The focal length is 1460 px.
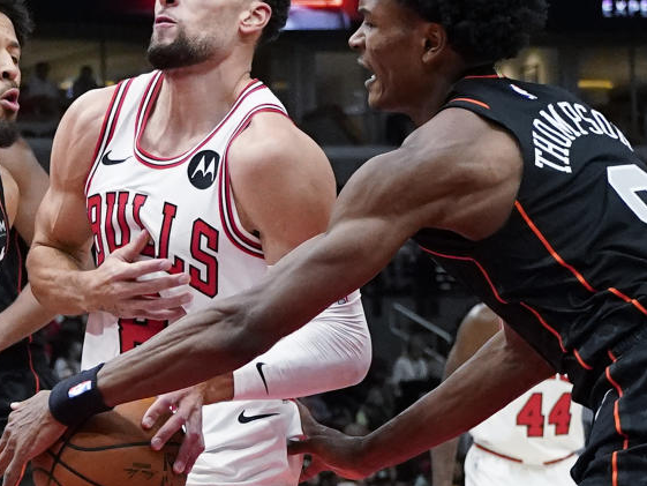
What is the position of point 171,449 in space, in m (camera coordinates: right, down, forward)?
(-0.38, 0.51, 3.58)

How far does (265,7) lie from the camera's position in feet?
14.7

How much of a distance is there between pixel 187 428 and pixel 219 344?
0.46 metres

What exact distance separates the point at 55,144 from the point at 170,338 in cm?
135

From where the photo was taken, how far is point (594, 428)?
314 cm

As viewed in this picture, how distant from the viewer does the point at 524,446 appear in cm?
747

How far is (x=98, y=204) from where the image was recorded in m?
4.12

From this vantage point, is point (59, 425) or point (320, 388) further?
point (320, 388)

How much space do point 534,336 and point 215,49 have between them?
151 centimetres

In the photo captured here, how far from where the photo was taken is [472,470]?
7570 millimetres

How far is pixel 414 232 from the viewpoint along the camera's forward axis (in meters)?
3.17

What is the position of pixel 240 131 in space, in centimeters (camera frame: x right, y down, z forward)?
(-23, -31, 407)

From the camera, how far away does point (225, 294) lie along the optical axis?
13.1 ft

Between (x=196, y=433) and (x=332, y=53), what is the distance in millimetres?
23663

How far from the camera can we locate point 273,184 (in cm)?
393

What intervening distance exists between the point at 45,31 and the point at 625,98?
11.0 m

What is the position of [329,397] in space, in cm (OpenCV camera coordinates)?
(7, 200, 1889)

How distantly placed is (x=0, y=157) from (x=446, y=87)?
3152 mm

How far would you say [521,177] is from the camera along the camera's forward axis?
3.13 m

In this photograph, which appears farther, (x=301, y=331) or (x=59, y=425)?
(x=301, y=331)

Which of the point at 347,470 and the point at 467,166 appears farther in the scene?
the point at 347,470
